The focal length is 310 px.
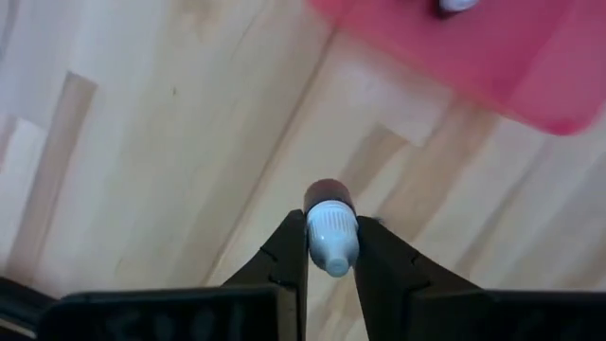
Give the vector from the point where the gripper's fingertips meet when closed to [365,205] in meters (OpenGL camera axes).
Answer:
(0.037, -0.006, -0.134)

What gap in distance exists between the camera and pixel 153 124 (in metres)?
0.22

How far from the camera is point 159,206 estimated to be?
0.787 ft

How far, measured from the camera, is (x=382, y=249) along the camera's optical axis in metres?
0.07

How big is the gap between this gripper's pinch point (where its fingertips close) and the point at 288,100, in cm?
13.2

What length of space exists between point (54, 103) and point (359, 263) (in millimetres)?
250

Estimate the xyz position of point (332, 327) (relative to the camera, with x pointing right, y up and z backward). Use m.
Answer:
(0.025, -0.139, -0.276)

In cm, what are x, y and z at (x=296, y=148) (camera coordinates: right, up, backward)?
(-0.7, 1.9, -22.8)

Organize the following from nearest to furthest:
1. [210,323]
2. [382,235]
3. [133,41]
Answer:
[210,323] → [382,235] → [133,41]

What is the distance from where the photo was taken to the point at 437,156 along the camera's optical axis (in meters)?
0.23

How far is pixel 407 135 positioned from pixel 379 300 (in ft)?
0.57

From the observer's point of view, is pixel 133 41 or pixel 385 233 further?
pixel 133 41

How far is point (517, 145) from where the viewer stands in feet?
0.76

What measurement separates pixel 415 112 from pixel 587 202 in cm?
16.2

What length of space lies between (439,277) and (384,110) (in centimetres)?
17.5

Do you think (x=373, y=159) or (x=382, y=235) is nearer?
(x=382, y=235)

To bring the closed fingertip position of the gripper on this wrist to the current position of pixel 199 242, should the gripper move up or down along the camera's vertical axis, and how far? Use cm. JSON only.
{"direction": "down", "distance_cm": 3.7}

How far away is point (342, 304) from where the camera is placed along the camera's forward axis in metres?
0.27

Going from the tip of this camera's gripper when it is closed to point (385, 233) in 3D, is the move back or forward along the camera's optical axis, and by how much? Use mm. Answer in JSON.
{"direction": "back", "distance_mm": 23}

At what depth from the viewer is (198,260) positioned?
25.1 cm

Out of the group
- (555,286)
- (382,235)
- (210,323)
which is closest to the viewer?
(210,323)

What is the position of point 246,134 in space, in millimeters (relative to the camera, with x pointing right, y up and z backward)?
(-43, 28, -225)

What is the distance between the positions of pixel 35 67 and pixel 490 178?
1.130 ft

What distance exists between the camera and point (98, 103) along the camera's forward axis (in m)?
0.22

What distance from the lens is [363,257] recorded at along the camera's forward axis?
3.23 inches

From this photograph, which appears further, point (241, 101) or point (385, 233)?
point (241, 101)

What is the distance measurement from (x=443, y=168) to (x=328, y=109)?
10.0cm
